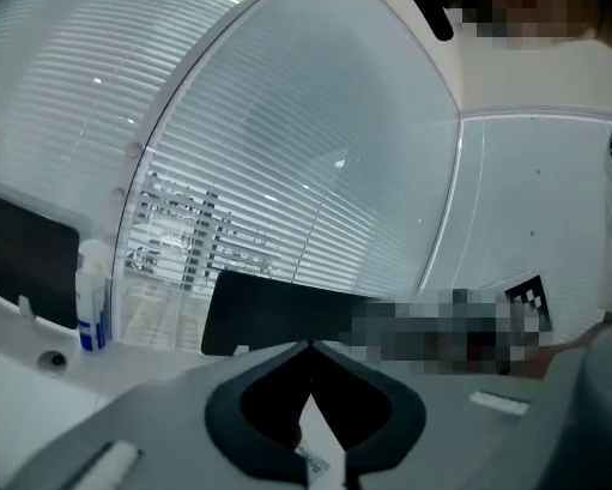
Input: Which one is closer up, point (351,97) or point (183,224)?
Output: point (183,224)
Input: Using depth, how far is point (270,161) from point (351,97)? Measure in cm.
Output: 34.1 cm
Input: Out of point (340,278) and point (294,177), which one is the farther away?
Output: point (340,278)
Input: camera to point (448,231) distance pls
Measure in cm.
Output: 85.8 cm
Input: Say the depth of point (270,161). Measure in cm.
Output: 39.7 cm
